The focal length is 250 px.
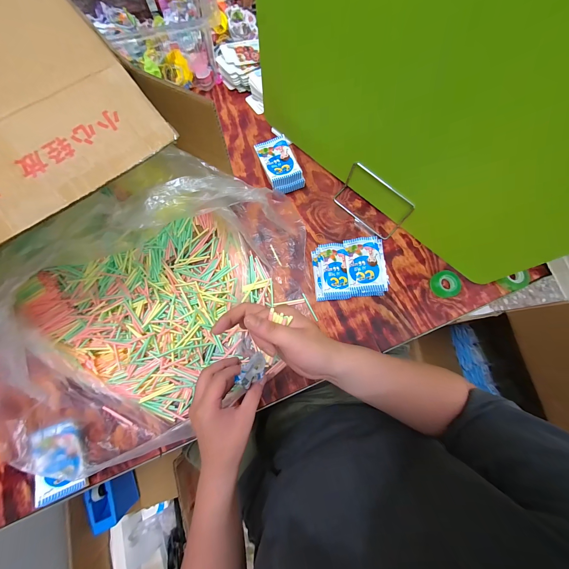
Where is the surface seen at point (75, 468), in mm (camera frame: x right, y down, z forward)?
(-328, 288, 390)

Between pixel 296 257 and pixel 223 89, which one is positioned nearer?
pixel 296 257

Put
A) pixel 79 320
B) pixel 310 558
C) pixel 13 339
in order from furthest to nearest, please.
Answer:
pixel 79 320 → pixel 13 339 → pixel 310 558

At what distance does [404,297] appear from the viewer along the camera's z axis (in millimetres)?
495

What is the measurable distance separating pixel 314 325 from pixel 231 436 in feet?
0.56

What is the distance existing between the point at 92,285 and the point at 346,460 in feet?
1.65

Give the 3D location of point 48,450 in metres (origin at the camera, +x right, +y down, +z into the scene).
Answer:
(-0.378, 0.266, 0.398)

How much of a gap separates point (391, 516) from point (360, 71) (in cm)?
67.5

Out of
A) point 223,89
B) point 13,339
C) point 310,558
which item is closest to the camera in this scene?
point 310,558

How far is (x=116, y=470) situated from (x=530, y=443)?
0.57 m

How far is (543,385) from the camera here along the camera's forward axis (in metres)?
0.46

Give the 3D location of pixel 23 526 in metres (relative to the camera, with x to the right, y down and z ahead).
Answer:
(-0.534, 0.496, 0.508)

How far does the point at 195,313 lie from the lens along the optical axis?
0.47 metres

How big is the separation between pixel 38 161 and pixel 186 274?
0.26 meters

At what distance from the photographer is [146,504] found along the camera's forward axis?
28.10 inches

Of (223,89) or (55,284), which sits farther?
(223,89)

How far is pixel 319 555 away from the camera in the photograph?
26.0cm

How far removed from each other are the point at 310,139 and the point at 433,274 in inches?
15.84

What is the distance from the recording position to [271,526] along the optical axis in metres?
0.32

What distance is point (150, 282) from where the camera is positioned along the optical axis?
47.0cm

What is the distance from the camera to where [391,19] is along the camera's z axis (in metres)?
0.40

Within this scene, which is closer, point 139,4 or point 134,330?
point 134,330

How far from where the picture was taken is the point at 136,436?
42.9cm
